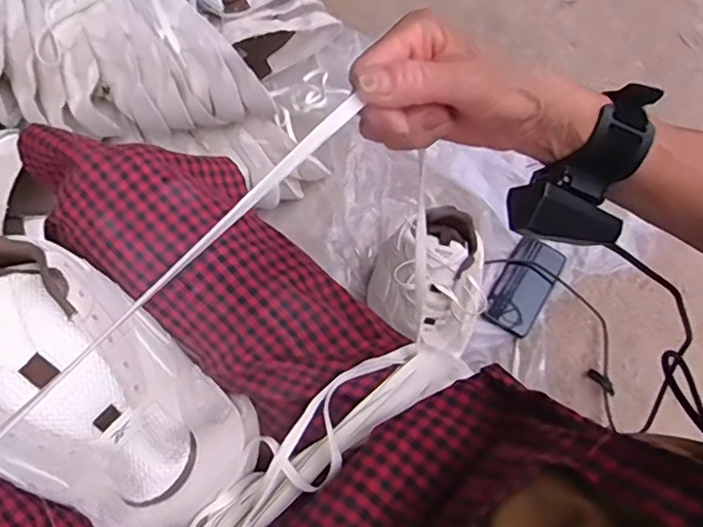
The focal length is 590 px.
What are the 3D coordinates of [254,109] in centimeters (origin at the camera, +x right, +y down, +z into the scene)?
(-12.7, -20.3, 77.3)

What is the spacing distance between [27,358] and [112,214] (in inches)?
4.49

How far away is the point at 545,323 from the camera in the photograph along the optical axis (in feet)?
2.84

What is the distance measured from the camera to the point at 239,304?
0.41 meters

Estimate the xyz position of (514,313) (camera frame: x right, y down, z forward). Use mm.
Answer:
(239, 73, 863)

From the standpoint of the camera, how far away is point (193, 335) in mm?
425

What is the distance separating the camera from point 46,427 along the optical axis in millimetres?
354

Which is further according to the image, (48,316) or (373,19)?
(373,19)

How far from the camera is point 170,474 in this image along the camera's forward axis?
1.214 ft

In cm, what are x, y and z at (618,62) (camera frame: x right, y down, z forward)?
(49.6, -37.3, 109.3)

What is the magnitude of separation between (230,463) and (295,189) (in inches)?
22.53

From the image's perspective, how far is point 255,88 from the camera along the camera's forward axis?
753 mm

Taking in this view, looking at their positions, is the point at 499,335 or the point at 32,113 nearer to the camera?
the point at 32,113

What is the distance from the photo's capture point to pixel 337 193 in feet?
3.05

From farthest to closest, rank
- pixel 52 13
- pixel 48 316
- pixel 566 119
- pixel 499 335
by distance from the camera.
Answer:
1. pixel 499 335
2. pixel 52 13
3. pixel 48 316
4. pixel 566 119

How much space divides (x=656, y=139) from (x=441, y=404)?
0.20m

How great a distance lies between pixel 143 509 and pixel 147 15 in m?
0.60

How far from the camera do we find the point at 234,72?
0.74m

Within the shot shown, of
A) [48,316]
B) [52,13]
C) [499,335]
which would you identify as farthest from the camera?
[499,335]

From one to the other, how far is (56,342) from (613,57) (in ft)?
3.54

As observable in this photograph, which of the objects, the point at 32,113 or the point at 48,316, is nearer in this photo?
the point at 48,316

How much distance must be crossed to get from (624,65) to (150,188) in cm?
98.4

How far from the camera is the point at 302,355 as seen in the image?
0.42 m
